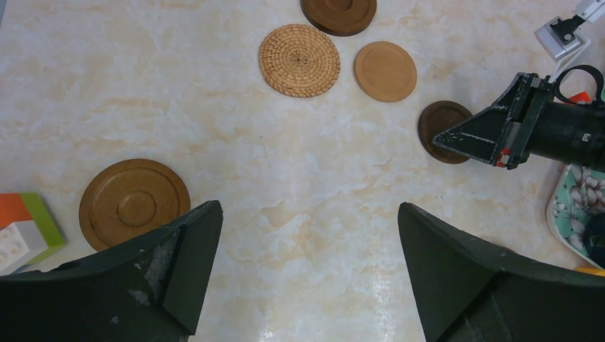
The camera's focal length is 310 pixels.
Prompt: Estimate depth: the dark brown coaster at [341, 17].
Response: Approx. 42.5 cm

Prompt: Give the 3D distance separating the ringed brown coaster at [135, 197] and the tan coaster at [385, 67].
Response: Approx. 35.1 cm

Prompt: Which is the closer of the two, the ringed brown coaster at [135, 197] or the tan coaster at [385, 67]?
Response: The ringed brown coaster

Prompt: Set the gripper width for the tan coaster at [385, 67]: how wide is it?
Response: Approx. 9.0 cm

